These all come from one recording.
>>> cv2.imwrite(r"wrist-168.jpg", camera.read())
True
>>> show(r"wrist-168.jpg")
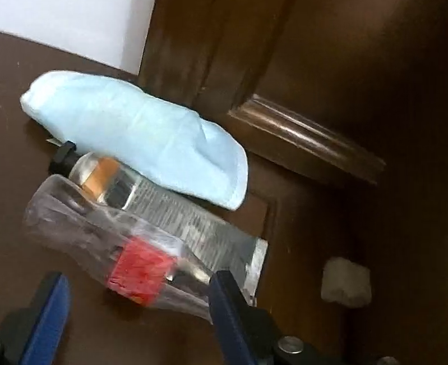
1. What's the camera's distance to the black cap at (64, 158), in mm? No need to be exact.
142
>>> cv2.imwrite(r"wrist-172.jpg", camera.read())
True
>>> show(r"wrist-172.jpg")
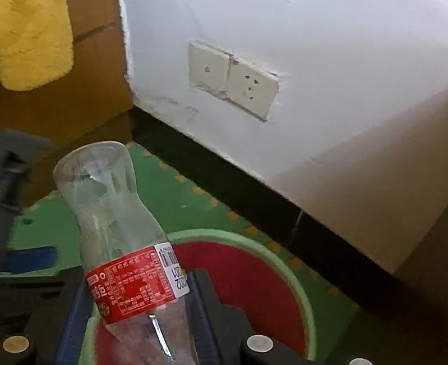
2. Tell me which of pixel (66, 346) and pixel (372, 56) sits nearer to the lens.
pixel (66, 346)
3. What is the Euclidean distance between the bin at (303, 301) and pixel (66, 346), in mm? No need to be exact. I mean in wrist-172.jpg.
323
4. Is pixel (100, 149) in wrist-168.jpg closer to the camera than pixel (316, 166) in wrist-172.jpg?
Yes
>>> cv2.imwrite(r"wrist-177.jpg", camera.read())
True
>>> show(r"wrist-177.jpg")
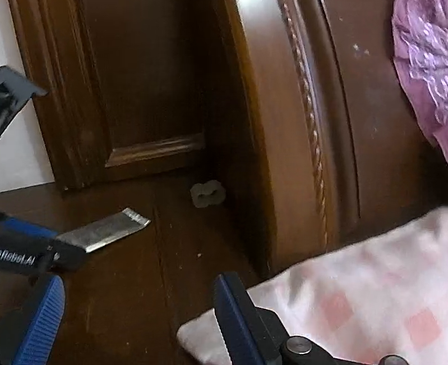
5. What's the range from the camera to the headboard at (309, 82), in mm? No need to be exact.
233
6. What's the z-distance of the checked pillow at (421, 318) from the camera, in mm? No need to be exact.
143
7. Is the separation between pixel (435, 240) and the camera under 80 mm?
No
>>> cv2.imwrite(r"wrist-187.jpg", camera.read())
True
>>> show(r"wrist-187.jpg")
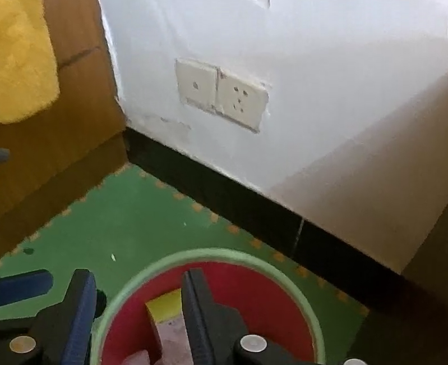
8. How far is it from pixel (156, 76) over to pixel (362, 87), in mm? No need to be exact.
390
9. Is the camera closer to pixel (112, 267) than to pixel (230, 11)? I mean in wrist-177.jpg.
No
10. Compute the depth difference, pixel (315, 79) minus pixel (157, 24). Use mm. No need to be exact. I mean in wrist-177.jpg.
-95
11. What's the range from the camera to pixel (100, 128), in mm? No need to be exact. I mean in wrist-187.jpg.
726
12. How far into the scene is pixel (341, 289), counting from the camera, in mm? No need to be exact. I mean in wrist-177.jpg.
182
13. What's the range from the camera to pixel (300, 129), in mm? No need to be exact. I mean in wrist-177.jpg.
232
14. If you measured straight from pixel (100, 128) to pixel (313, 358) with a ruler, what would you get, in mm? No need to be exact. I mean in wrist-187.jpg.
626
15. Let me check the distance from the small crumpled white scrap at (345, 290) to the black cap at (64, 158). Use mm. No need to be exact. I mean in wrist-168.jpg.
151
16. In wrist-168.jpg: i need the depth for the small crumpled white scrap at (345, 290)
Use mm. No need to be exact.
164
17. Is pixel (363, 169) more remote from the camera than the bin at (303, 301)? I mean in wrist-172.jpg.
Yes
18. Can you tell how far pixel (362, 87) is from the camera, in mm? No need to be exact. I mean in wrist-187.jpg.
410
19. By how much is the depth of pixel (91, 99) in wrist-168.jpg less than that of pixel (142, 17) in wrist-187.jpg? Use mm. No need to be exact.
397
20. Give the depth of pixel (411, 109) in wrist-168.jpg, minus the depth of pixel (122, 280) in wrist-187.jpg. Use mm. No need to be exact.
-451
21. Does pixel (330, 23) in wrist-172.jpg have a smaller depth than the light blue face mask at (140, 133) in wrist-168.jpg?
No
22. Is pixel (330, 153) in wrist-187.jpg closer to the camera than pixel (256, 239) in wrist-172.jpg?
Yes
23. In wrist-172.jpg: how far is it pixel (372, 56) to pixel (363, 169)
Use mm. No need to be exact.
169
